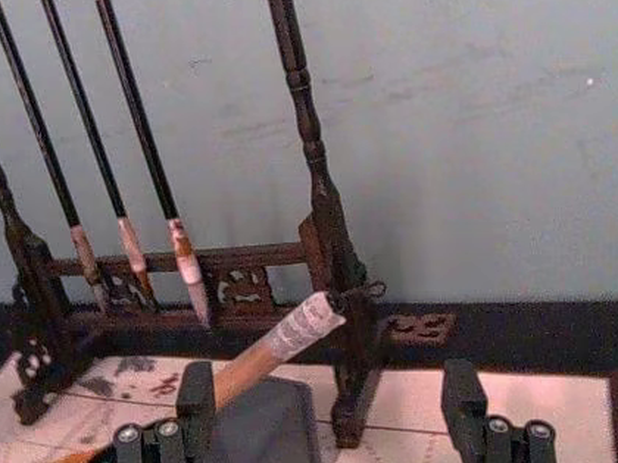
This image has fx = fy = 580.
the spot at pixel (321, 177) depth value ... 324 millimetres
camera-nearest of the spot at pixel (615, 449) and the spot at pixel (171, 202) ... the spot at pixel (615, 449)
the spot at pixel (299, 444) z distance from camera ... 299 millimetres
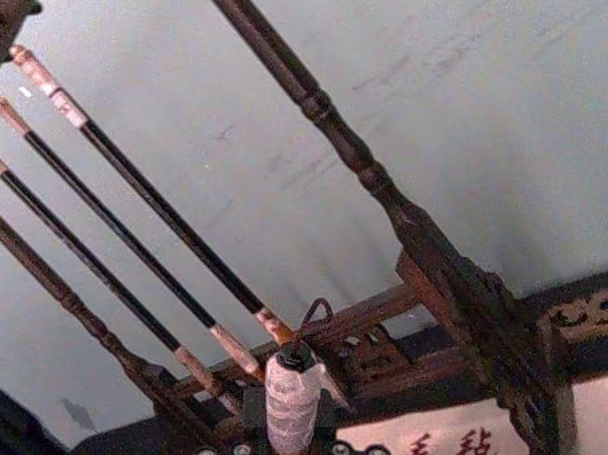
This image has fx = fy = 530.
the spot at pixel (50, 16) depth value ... 380 millimetres
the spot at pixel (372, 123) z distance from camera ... 344 millimetres
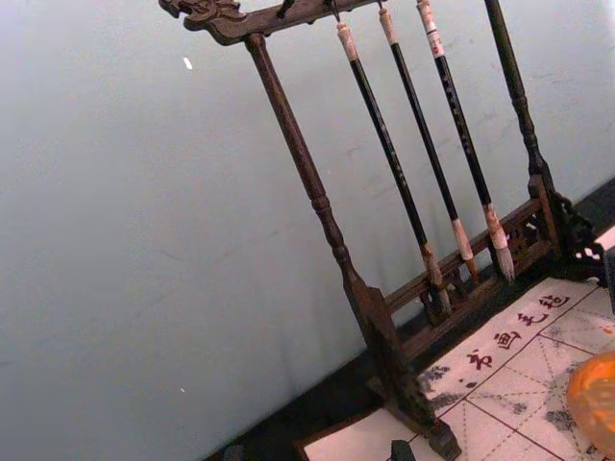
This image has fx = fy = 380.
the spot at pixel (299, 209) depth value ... 382 millimetres
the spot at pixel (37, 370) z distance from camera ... 321 millimetres
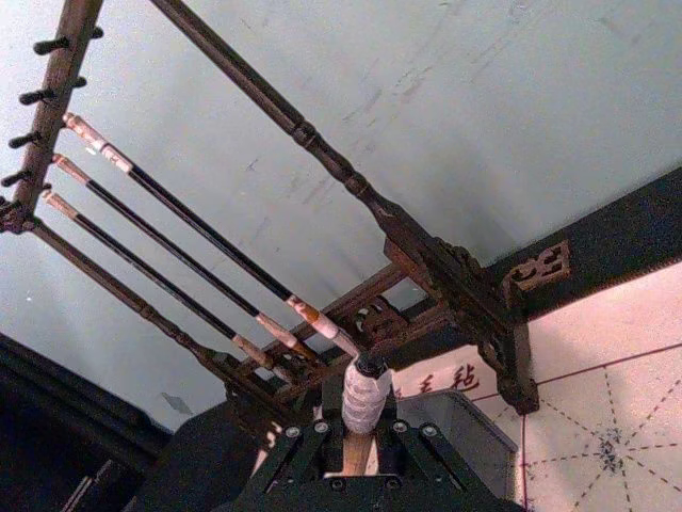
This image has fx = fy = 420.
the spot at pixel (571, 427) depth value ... 221 millimetres
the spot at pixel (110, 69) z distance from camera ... 371 millimetres
